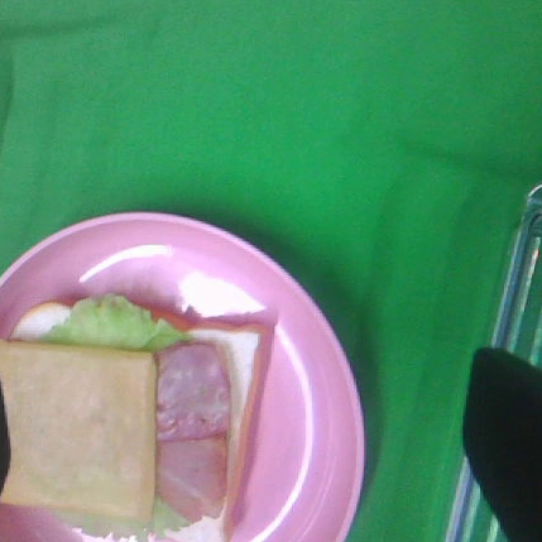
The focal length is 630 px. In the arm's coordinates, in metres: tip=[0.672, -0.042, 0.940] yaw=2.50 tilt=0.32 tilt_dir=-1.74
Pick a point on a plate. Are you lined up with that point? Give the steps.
Plate: at (180, 264)
Where the gripper would land: (272, 277)
Offset right in the picture ≈ -0.049 m
Offset up in the picture ≈ 0.002 m
Picture right, in the arm's axes = (cos(yaw), sin(yaw)) = (cos(2.50), sin(2.50)) = (-0.801, 0.598)
Picture up, in the arm's axes = (-sin(yaw), cos(yaw)) = (-0.598, -0.801)
Move = offset right × picture right + offset up × picture up = -0.049 × (-0.801, 0.598) + 0.002 × (-0.598, -0.801) = (0.038, -0.031) m
Goal = tip + move = (0.672, -0.042) + (0.038, -0.031) = (0.710, -0.073) m
Distance to move = √(0.038² + (-0.031)²) = 0.049 m
Lined up (within 0.02 m)? 0.049 ≥ 0.02, so no
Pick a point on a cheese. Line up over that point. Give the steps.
Cheese: at (78, 402)
Where the gripper would land: (272, 277)
Offset right in the picture ≈ -0.094 m
Offset up in the picture ≈ -0.063 m
Picture right, in the arm's axes = (cos(yaw), sin(yaw)) = (cos(2.50), sin(2.50)) = (-0.801, 0.598)
Picture up, in the arm's axes = (-sin(yaw), cos(yaw)) = (-0.598, -0.801)
Move = offset right × picture right + offset up × picture up = -0.094 × (-0.801, 0.598) + (-0.063) × (-0.598, -0.801) = (0.113, -0.006) m
Goal = tip + move = (0.672, -0.042) + (0.113, -0.006) = (0.785, -0.048) m
Distance to move = √(0.113² + (-0.006)²) = 0.113 m
Already lined up (within 0.02 m)? 0.113 ≥ 0.02, so no
